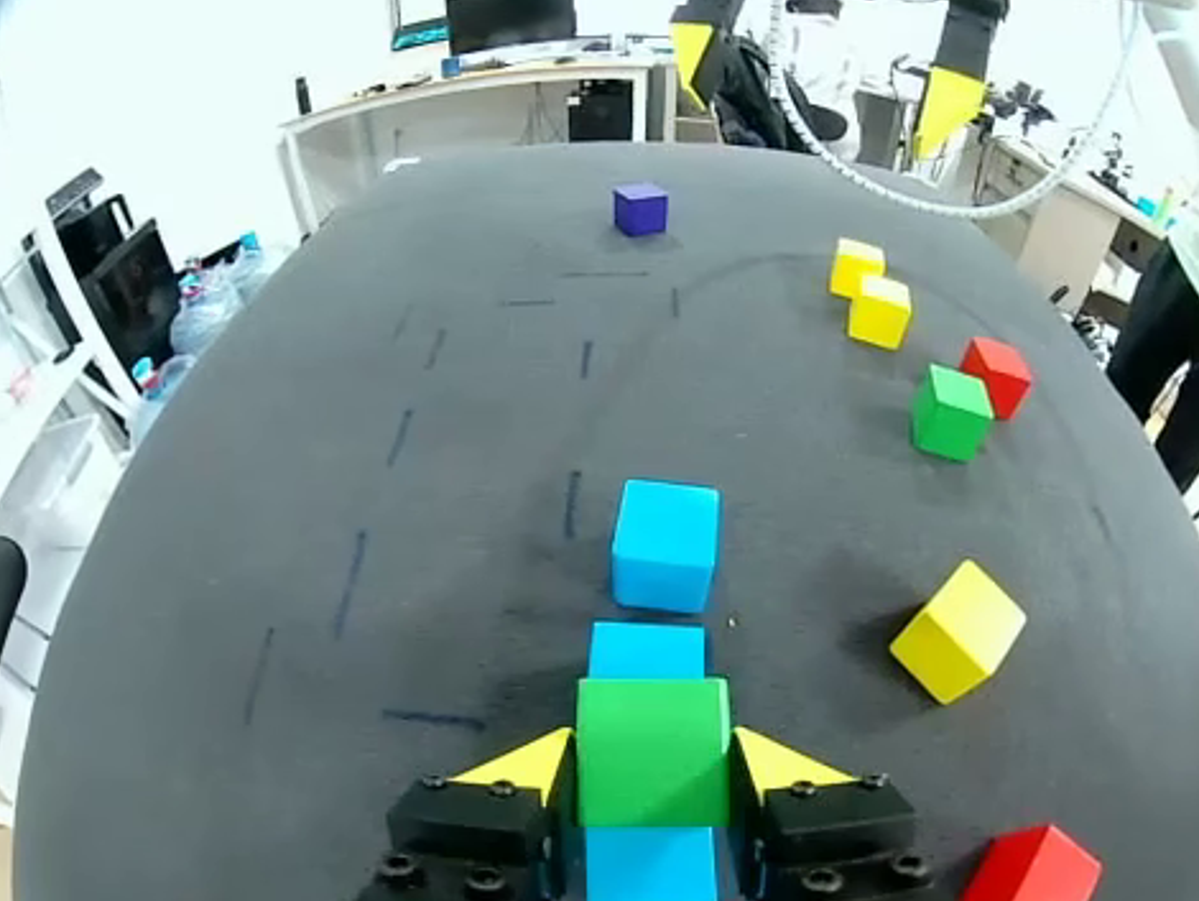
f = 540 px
**To crop the green cube at pixel [654, 738] out of the photo while keeping the blue cube at pixel [664, 552], which edge should you trim from: top or bottom?**
bottom

**In this photo, which edge of the purple cube at pixel [641, 202] faces toward the yellow cube at pixel [952, 647]: right or left?**
right

**If this photo were converted to a disparity image with closer points shown lighter, which would be darker, the purple cube at pixel [641, 202] or the yellow cube at pixel [952, 647]?**
the purple cube

**Suppose someone at the camera is told the yellow cube at pixel [952, 647] is leftward of the purple cube at pixel [641, 202]. Were they told the truth?**
no

**If y increases upward from the bottom of the image, is the y of the yellow cube at pixel [952, 647] minus the y of the red cube at pixel [1031, 884] positive or negative?**
positive

**With only the camera's flash as light, would the purple cube at pixel [641, 202] receive more flash light than the red cube at pixel [1031, 884]?**
no

